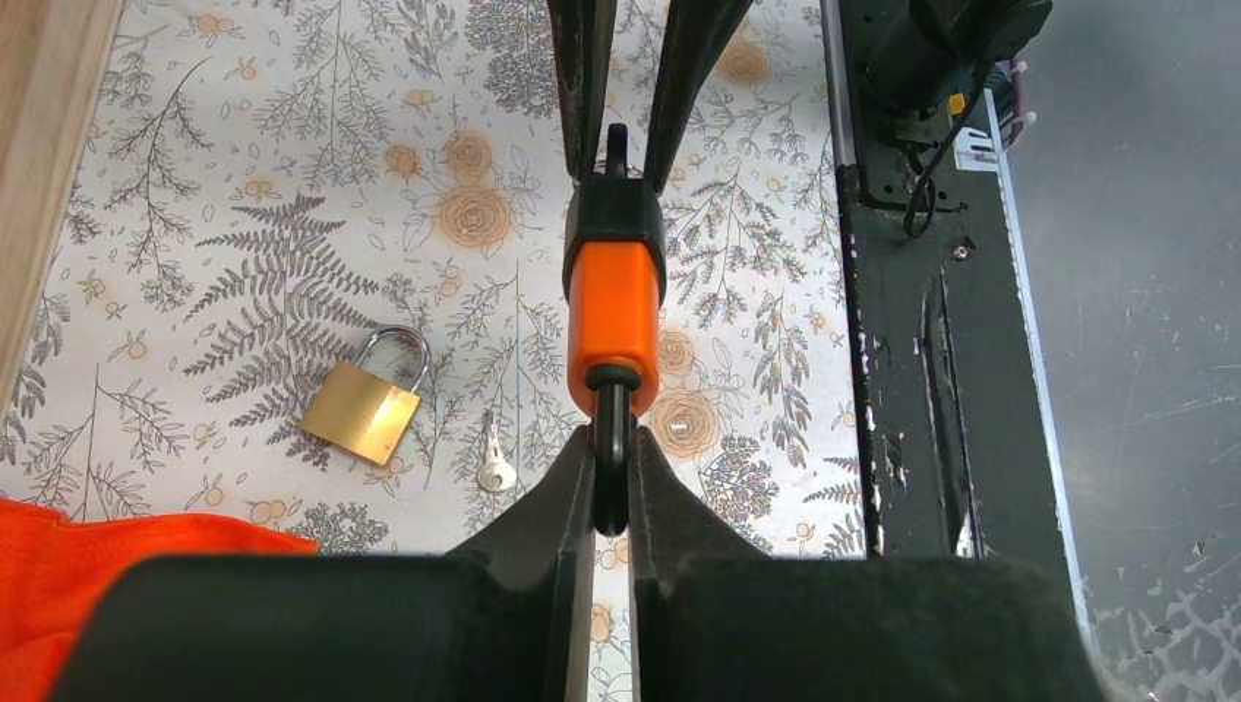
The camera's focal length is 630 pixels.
width of the brass padlock (centimetres): 5
depth at the brass padlock (centimetres): 31
est. length of the brass padlock (centimetres): 7
